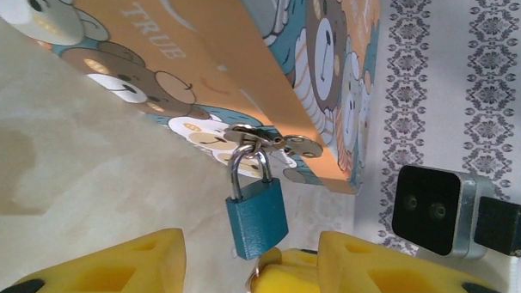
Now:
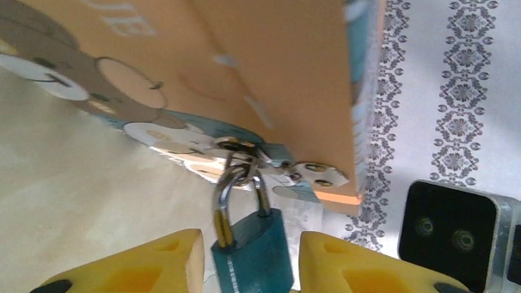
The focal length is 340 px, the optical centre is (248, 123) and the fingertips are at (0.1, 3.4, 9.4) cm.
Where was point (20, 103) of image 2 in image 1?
[106, 106]
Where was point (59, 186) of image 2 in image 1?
[128, 163]
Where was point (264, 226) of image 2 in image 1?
[265, 188]
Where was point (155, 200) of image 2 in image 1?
[192, 181]
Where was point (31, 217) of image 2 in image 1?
[111, 182]
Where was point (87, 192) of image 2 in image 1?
[145, 168]
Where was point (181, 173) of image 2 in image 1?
[212, 162]
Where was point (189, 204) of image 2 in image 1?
[218, 188]
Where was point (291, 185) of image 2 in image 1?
[295, 166]
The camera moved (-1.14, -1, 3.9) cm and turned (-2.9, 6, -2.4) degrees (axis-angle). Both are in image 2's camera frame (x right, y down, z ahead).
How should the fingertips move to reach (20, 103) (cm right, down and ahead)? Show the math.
Match in image 1: (106, 106)
Lens distortion: small
With the camera's turn undone = (106, 106) rotated by (2.9, -6, 2.4) degrees = (63, 80)
Parallax in x = 63 - 20 = 43 px
Pixels from centre = 63 - 248 = -185 px
Depth = (focal length × move right - pixels from centre × move ahead) / parallax = (340 × (-1.14) - (-185) × 3.9) / 43 = (-387.6 - (-721.5)) / 43 = 333.9 / 43 = 7.8 cm
Right of the camera = (x - centre x) × depth / focal length = (20 - 248) × 7.8 / 340 = -5.2 cm
Down from the camera = (y - centre y) × depth / focal length = (103 - 123) × 7.8 / 340 = -0.5 cm
From the fingertips = (right, down, depth) - fingertips = (-5.2, -0.5, 7.8) - (0.1, 3.4, 9.4) = (-5.3, -3.9, -1.6) cm
Between the fingers? no
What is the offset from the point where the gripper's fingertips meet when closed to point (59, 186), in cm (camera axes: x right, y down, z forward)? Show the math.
Match in image 1: (128, 163)
Lens distortion: small
With the camera's turn undone = (128, 163) rotated by (2.9, -6, 2.4) degrees = (86, 141)
Parallax in y = 141 - 186 = -45 px
Pixels from centre = 141 - 123 = 18 px
Depth = (focal length × move down - pixels from centre × move ahead) / parallax = (340 × (-1) - 18 × 3.9) / (-45) = (-340 - 70.2) / (-45) = -410.2 / (-45) = 9.1 cm
Right of the camera = (x - centre x) × depth / focal length = (59 - 248) × 9.1 / 340 = -5.1 cm
Down from the camera = (y - centre y) × depth / focal length = (186 - 123) × 9.1 / 340 = 1.7 cm
From the fingertips = (right, down, depth) - fingertips = (-5.1, 1.7, 9.1) - (0.1, 3.4, 9.4) = (-5.2, -1.7, -0.3) cm
Between the fingers? no
